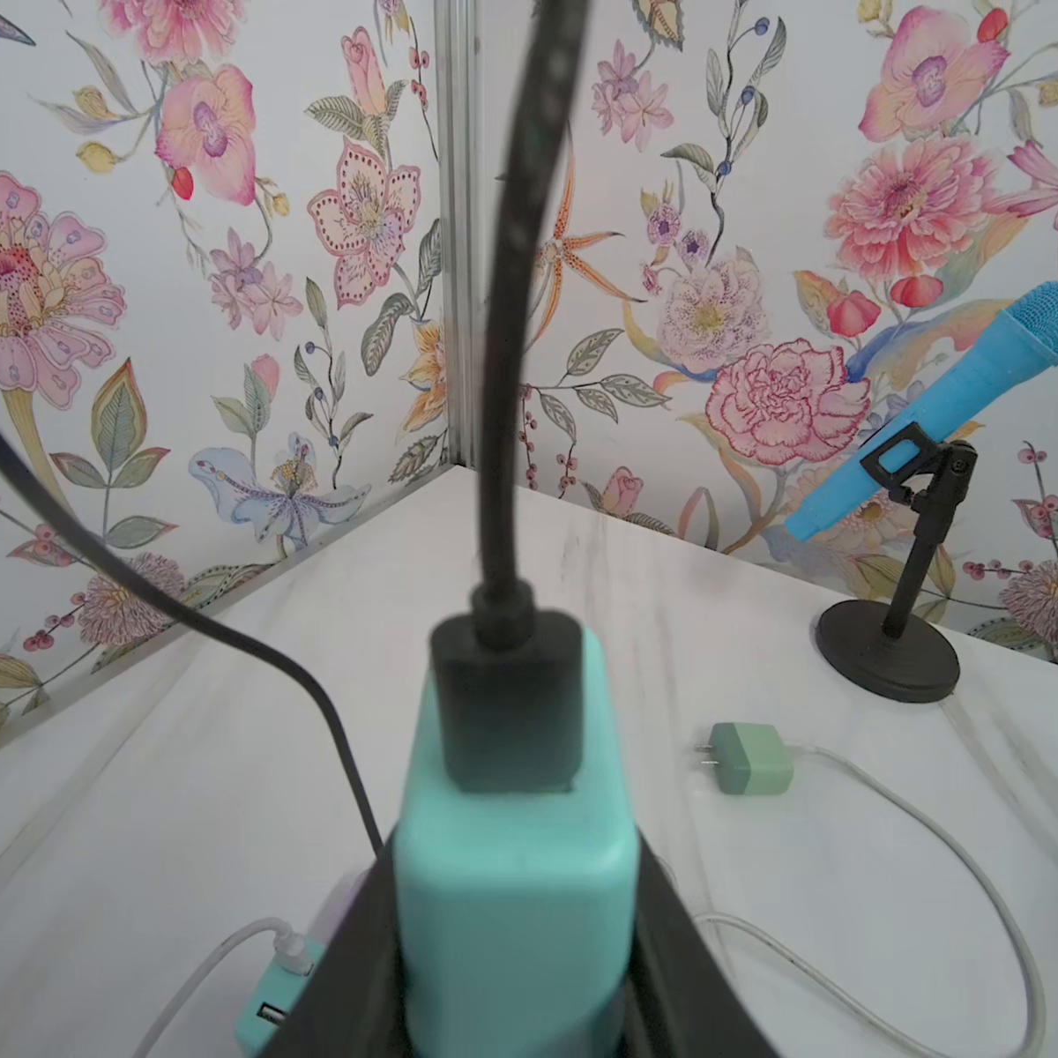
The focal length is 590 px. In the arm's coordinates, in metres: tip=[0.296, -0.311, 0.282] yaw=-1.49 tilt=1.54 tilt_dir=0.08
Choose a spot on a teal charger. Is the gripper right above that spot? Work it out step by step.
Teal charger: at (517, 868)
Spot straight below the gripper: (519, 851)
Gap right in the image: about -0.002 m
Gap up in the image: about -0.021 m
Image right, in the arm's axes = (cos(yaw), sin(yaw)) = (cos(-1.49), sin(-1.49)) = (0.081, -0.997)
Image up, in the arm's axes = (-sin(yaw), cos(yaw)) = (0.997, 0.081)
Move = gap right * image right + gap up * image up = -0.002 * (0.081, -0.997) + (-0.021) * (0.997, 0.081) = (-0.021, 0.000) m
Target = tip + move = (0.296, -0.311) + (-0.021, 0.000) = (0.275, -0.311) m
Length of the move = sqrt((-0.021)^2 + 0.000^2) = 0.021 m
Lined up (within 0.02 m)? 0.021 >= 0.02, so no
